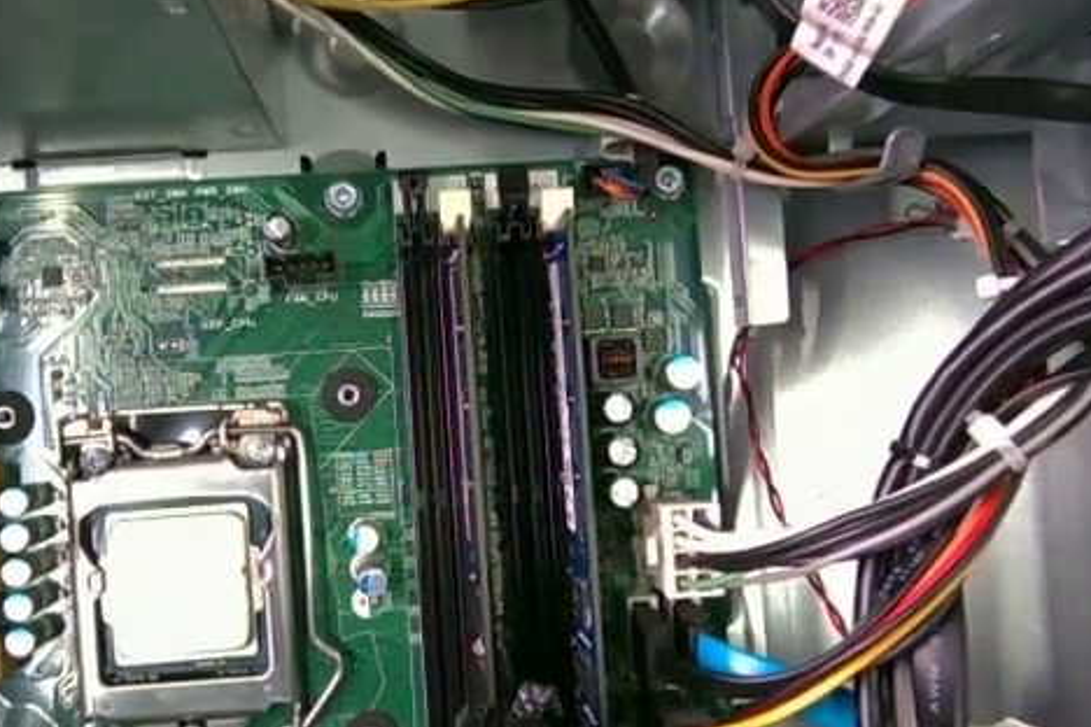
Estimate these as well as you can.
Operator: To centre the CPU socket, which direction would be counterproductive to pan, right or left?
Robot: Right
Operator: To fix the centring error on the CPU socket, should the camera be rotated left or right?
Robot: Left
